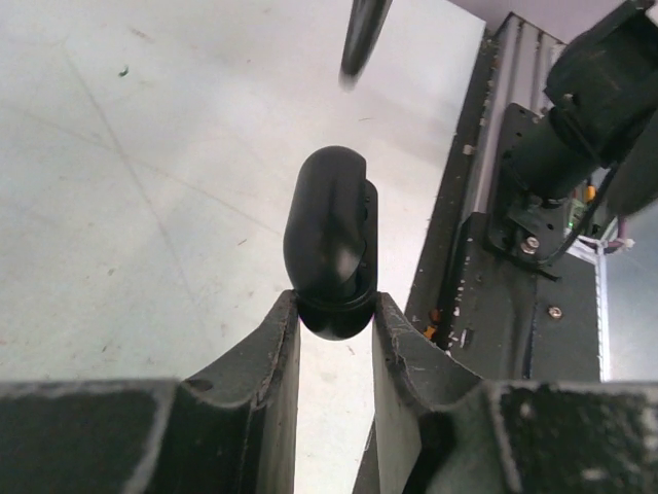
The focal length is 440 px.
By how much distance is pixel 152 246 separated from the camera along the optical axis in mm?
263

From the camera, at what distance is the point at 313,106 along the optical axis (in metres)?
0.367

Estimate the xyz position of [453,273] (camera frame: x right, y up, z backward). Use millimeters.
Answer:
(94, -20, -327)

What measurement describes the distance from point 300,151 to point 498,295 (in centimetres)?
18.2

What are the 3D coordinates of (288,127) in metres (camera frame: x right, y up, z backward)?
(-0.031, 0.093, -0.346)

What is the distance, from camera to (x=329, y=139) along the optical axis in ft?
1.158

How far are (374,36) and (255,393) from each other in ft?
0.315

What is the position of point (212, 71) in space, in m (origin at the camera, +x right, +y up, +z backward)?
(-0.092, 0.139, -0.353)

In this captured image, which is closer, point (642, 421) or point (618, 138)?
point (642, 421)

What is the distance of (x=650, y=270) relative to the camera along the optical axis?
1.277 feet

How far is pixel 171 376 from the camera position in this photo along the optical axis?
22.9cm

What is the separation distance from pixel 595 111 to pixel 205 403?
33.1 cm

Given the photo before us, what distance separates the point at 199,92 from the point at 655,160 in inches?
11.85

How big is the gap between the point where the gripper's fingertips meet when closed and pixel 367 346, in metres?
0.130

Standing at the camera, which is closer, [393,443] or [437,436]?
[437,436]

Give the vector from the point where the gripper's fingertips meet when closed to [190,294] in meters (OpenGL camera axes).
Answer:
(-0.083, -0.009, -0.105)

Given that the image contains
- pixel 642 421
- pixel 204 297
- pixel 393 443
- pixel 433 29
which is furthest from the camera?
pixel 433 29

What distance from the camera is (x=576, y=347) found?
12.32 inches

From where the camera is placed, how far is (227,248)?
0.276m

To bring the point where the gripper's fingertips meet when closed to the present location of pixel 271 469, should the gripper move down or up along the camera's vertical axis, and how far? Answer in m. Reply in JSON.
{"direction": "down", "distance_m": 0.020}

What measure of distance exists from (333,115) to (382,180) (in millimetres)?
72

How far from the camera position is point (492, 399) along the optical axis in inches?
1.47

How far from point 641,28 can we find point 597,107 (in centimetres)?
5.2

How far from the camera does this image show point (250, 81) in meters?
0.359

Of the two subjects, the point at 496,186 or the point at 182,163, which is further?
the point at 496,186

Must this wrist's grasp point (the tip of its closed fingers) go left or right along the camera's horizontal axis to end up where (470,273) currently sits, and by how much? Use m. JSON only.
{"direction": "right", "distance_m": 0.101}

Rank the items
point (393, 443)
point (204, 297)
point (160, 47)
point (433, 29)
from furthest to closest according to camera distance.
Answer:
point (433, 29), point (160, 47), point (204, 297), point (393, 443)
